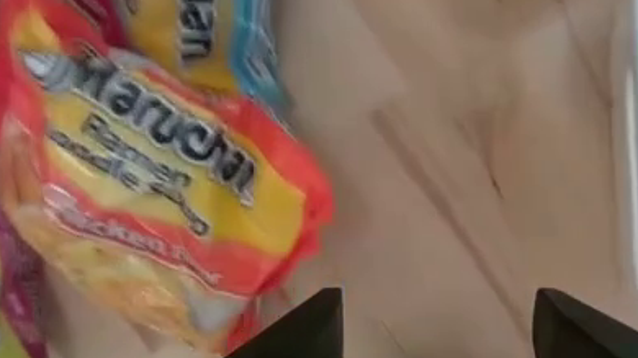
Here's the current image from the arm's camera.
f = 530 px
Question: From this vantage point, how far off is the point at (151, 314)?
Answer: 217mm, roughly.

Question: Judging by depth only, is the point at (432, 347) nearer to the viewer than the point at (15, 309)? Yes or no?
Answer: yes

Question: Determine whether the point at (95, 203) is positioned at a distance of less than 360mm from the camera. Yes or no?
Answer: yes

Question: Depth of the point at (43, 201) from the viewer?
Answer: I'd estimate 202mm.

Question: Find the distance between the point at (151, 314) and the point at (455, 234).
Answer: Approximately 126mm.

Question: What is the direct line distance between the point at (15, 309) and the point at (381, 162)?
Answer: Around 181mm, point to point.

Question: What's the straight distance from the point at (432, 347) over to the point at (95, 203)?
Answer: Approximately 139mm.

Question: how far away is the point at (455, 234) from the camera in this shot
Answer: 203mm.

